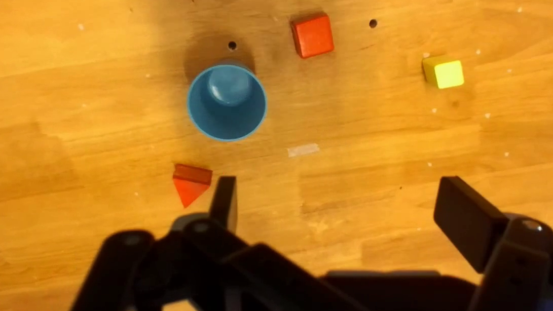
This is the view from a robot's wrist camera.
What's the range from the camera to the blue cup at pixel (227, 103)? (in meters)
I'd estimate 0.47 meters.
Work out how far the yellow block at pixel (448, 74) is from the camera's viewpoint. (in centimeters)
45 centimeters.
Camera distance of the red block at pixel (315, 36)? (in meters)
Around 0.42 meters.
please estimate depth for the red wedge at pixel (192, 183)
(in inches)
About 19 inches.
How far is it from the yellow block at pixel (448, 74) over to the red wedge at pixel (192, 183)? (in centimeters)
About 34 centimeters.
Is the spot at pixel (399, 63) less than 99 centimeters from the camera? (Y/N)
Y
